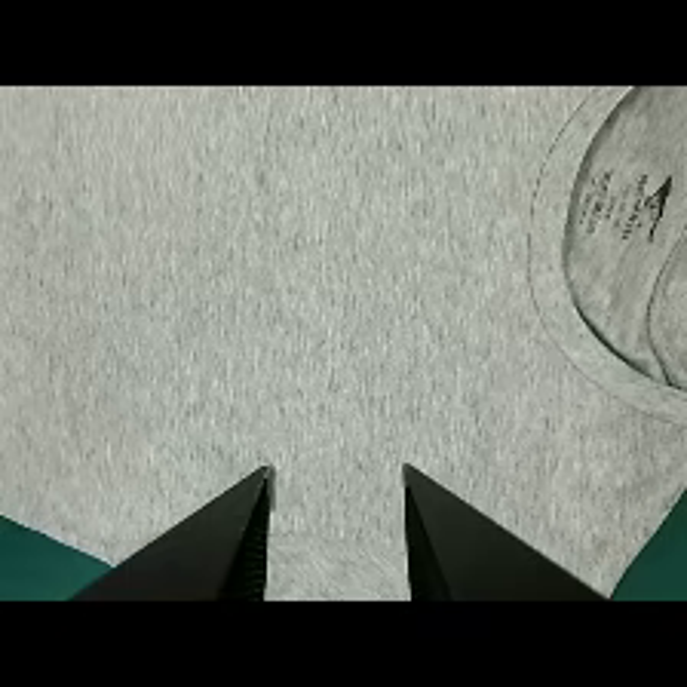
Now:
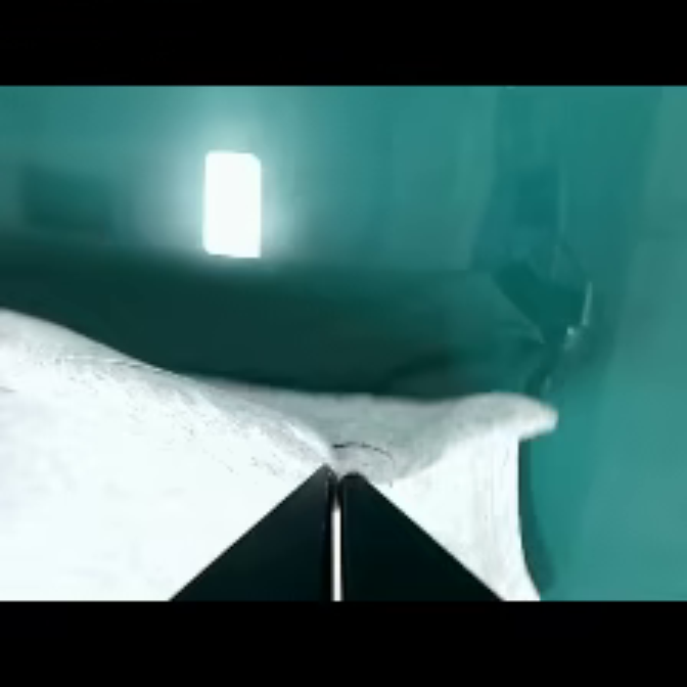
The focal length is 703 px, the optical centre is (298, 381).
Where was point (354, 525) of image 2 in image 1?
on the gripper
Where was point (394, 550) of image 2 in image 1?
on the gripper
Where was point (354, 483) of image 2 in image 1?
on the gripper
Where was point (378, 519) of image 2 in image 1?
on the gripper
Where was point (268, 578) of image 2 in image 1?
on the gripper
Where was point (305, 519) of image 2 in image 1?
on the gripper
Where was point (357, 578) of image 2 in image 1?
on the gripper
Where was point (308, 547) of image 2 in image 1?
on the gripper
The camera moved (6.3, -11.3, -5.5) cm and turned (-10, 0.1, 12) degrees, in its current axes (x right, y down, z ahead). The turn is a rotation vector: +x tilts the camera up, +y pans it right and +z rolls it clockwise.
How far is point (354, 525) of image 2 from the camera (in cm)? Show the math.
In image 1: it moves with the camera, so can't triangulate
Estimated depth ≈ 13.9 cm
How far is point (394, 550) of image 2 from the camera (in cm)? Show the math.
In image 1: it moves with the camera, so can't triangulate
Estimated depth ≈ 12.3 cm
